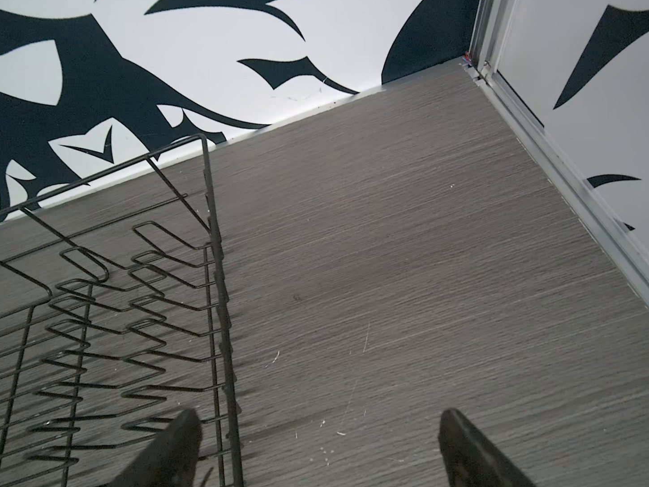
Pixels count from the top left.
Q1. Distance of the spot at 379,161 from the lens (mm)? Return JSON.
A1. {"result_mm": 393}

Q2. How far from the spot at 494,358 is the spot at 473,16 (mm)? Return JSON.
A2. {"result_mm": 442}

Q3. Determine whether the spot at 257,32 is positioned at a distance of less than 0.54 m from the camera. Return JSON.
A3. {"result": true}

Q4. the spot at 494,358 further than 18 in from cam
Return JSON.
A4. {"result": false}

